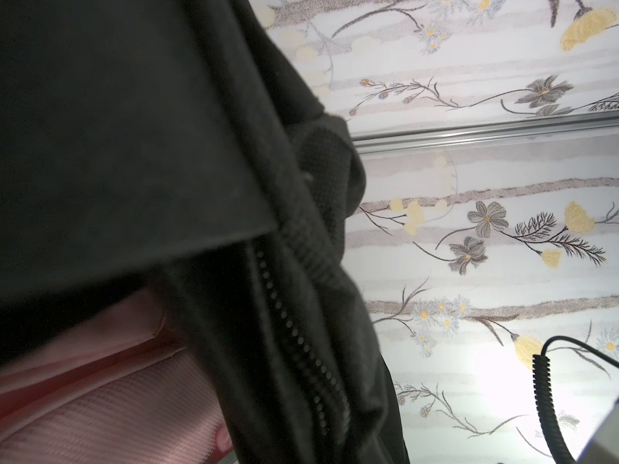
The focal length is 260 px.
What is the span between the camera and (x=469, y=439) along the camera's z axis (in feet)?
2.011

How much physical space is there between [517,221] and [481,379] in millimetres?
387

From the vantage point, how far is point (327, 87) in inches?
20.28

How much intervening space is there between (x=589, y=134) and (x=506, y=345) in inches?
21.81

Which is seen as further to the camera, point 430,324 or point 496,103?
point 430,324

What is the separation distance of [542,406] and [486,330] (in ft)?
1.847

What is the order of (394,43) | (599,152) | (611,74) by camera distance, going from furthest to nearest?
(599,152) → (611,74) → (394,43)

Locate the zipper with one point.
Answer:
[299,341]

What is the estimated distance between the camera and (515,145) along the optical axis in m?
0.639

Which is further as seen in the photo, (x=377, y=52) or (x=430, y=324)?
(x=430, y=324)

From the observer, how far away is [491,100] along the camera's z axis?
0.546 m

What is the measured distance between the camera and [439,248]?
0.662 m

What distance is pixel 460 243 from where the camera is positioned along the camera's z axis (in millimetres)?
650

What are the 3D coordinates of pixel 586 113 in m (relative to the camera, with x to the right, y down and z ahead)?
(0.699, -0.282, 0.585)

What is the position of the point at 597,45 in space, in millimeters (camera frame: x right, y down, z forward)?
(506, -307, 403)

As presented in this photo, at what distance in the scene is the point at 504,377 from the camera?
60.2 centimetres

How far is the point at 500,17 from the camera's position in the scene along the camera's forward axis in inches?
14.33

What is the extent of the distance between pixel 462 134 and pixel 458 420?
0.689m
